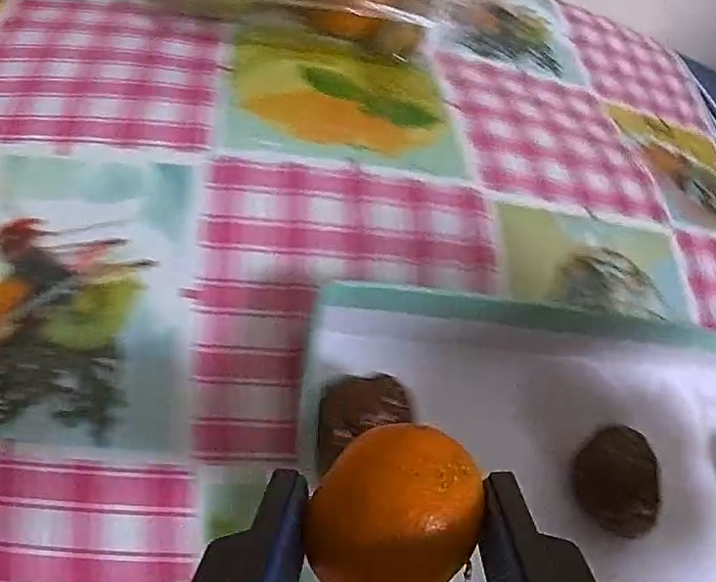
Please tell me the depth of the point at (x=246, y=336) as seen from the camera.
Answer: around 21.2 centimeters
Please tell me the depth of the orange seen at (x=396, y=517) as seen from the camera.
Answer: around 9.8 centimeters
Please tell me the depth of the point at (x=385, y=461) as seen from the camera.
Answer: around 10.4 centimeters
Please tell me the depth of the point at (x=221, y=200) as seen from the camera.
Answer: around 23.4 centimeters
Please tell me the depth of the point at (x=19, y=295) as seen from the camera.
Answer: around 19.2 centimeters
